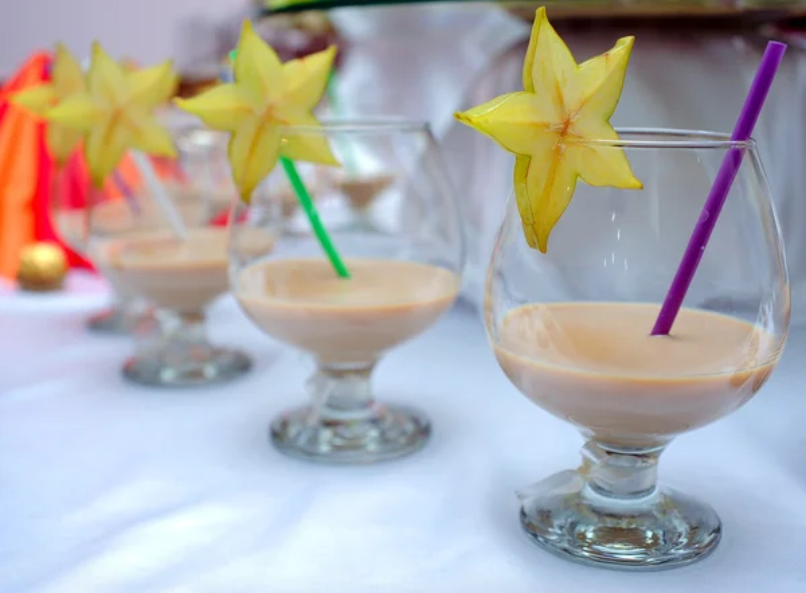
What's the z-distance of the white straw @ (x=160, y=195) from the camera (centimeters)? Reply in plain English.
Looking through the camera, the white straw @ (x=160, y=195) is about 59.9 centimeters away.
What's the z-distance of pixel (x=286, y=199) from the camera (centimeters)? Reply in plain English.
Looking through the camera, pixel (x=286, y=199) is about 52.6 centimeters away.
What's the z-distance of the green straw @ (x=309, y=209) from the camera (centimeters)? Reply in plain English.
Looking through the camera, the green straw @ (x=309, y=209) is about 50.8 centimeters away.
